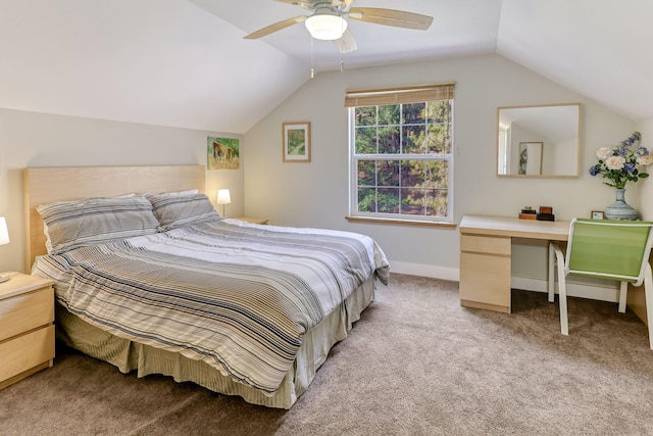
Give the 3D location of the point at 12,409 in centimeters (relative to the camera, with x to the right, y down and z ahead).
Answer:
(-162, 99, 205)

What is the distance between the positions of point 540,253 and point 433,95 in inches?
72.7

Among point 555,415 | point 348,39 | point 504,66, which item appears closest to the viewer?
point 555,415

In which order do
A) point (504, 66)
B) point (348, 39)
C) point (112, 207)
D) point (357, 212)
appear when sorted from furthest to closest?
point (357, 212)
point (504, 66)
point (112, 207)
point (348, 39)

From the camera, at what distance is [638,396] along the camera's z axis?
2127mm

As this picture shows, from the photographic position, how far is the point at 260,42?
11.6 ft

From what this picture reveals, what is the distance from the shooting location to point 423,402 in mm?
2092

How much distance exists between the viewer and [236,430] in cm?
189

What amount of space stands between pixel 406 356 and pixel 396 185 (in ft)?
7.33

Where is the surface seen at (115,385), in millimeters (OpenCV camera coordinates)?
(-1200, 953, 2262)

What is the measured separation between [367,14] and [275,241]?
1.71 meters

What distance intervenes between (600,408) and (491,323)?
1.06 meters

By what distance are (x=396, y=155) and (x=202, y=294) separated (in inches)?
113

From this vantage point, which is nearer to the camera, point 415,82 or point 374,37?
point 374,37

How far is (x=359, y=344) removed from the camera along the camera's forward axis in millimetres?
2744

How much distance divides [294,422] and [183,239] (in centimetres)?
179

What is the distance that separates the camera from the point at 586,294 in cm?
361

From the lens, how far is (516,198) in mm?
3781

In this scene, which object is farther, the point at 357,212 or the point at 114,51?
the point at 357,212

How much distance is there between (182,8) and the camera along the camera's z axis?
2676mm

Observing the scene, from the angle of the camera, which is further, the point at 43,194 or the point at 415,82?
the point at 415,82

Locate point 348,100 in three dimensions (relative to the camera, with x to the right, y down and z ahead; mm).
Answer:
(242, -1293, 4379)

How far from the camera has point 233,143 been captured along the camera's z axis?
486 cm
